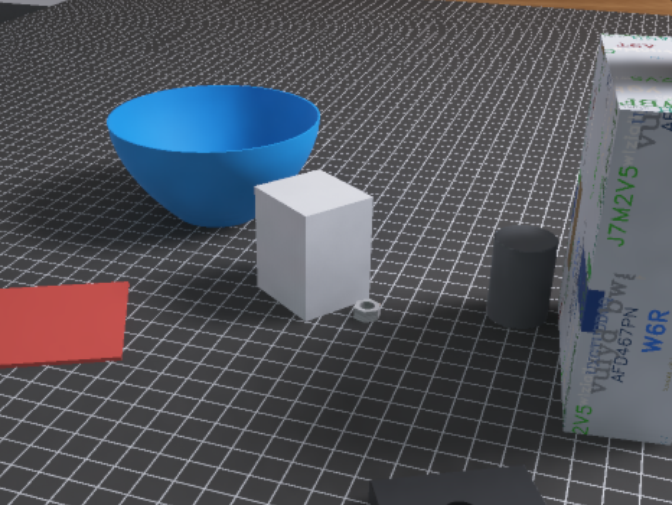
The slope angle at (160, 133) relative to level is 63 degrees.
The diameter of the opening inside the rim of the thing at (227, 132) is 13 cm.
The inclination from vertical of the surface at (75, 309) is 90 degrees.
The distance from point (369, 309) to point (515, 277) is 8 cm.
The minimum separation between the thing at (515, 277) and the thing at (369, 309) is 6 cm.
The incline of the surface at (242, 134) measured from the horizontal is 59 degrees.
